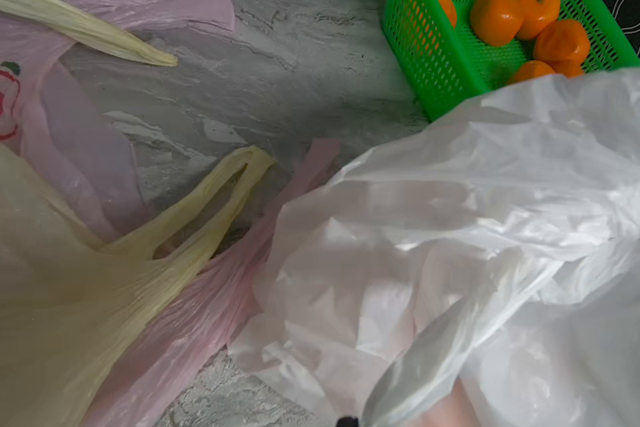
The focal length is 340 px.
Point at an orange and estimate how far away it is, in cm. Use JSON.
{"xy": [495, 11], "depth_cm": 47.9}
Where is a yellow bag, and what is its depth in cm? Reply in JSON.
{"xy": [19, 305], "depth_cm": 17.2}
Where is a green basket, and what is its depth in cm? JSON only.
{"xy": [451, 66], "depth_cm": 33.7}
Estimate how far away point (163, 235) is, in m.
0.229
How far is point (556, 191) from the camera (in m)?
0.119
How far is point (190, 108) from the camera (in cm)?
29.2
